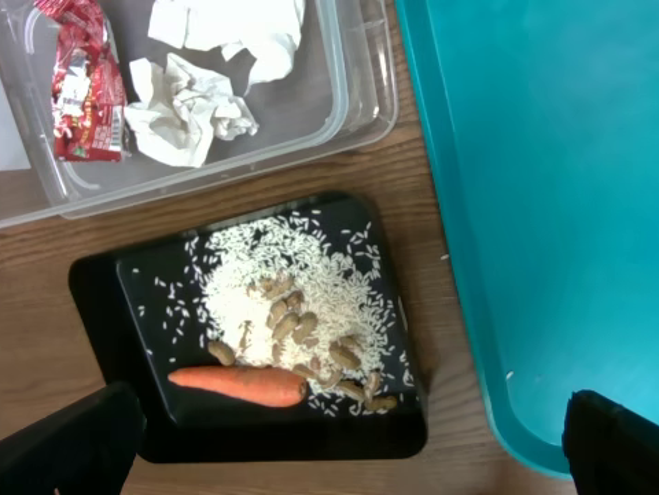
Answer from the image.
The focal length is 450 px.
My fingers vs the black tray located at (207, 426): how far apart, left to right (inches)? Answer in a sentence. To be in line with the black tray, the fingertips should slide 5.2 inches to the left.
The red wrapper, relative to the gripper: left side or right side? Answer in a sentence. Relative to the end effector, the red wrapper falls on the left.
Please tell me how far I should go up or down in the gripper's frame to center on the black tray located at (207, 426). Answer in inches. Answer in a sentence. The TCP, moving up or down in the gripper's own frame to center on the black tray located at (207, 426), needs to go 9.8 inches down.
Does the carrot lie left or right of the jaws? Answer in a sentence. Compared with the jaws, the carrot is off to the left.
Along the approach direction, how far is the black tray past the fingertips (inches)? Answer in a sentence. For the fingertips to be even with the black tray, the arm must advance 8.7 inches.
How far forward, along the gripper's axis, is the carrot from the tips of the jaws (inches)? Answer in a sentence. Measured along the approach axis, the fingertips are short of the carrot by 7.5 inches.
